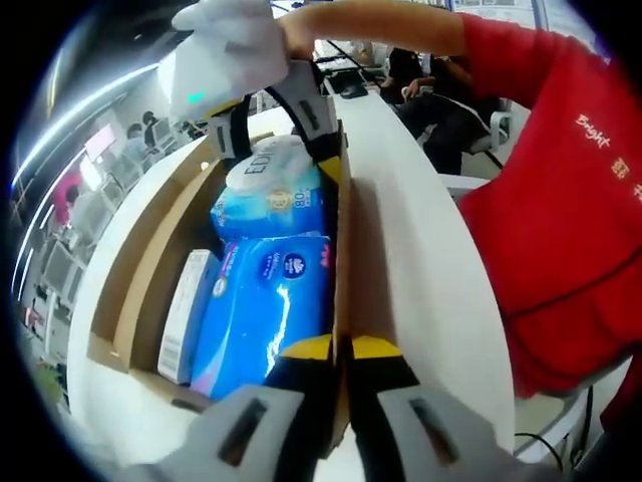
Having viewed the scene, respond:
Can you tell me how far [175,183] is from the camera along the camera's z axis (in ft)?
0.965

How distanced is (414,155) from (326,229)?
24.5cm

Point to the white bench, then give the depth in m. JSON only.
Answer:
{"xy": [421, 251], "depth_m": 0.208}

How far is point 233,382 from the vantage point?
0.104m

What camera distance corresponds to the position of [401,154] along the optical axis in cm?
32.1

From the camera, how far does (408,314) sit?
0.563ft

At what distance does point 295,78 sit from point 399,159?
23.5cm

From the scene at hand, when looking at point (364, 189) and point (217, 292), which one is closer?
point (217, 292)

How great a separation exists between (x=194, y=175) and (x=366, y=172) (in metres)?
0.288

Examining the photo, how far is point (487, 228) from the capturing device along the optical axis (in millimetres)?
220

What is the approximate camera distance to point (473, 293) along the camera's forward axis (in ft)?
0.551

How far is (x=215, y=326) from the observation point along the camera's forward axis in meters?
0.130

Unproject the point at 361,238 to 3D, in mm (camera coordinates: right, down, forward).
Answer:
(31, -6, 231)

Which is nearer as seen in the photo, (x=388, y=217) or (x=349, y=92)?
(x=388, y=217)

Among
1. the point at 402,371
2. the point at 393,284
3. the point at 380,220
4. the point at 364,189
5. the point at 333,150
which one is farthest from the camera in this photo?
the point at 364,189

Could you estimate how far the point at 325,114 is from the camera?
0.478 feet

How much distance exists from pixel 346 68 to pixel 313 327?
82.4cm

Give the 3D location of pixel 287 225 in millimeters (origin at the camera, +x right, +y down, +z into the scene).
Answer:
(-36, -14, 161)
